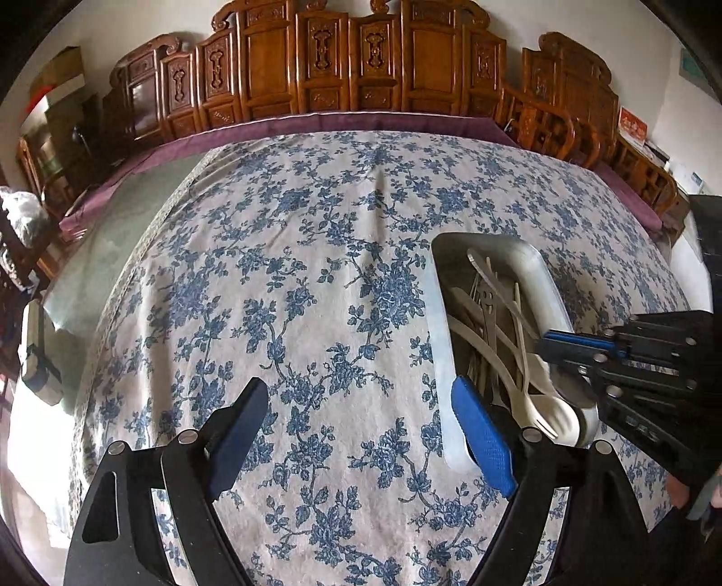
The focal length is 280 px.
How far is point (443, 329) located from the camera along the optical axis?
19.4 centimetres

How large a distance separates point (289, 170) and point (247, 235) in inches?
6.77

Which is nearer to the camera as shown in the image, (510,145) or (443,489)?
(443,489)

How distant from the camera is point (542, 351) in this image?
0.150 metres

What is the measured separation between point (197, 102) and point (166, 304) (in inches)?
49.08

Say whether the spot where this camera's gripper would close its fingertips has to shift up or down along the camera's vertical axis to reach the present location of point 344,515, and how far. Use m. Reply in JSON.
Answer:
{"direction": "down", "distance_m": 0.117}

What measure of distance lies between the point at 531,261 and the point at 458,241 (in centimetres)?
8.3

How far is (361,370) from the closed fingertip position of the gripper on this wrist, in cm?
9.9

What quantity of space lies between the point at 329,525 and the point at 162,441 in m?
0.161

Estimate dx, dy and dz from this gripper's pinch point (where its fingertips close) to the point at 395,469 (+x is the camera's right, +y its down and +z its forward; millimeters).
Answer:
(26, 87, 50)

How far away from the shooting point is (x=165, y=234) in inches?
13.34

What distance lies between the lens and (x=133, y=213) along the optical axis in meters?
0.389

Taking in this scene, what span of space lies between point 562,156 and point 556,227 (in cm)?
53.1

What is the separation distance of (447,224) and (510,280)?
11.1cm

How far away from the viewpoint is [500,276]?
0.900 feet

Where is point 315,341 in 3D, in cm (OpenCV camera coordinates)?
(-4.0, 3.0, 24.3)

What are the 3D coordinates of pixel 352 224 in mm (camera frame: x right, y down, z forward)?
(-10, -101, 332)

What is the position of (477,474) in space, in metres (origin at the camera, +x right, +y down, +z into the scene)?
(0.091, 0.131, 0.174)

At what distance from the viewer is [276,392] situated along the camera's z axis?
0.707ft

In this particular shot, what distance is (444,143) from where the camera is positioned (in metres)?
0.499

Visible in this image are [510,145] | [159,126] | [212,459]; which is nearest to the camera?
[212,459]

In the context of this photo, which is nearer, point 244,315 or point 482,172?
point 244,315

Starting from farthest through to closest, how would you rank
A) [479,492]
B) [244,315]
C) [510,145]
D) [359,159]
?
[510,145], [359,159], [244,315], [479,492]

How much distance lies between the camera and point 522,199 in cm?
38.8

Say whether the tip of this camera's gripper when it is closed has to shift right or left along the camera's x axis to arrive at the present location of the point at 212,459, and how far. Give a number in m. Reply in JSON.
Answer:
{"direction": "left", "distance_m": 0.043}

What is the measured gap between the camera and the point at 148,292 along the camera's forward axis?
27.2 cm

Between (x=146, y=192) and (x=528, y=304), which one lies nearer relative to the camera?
(x=528, y=304)
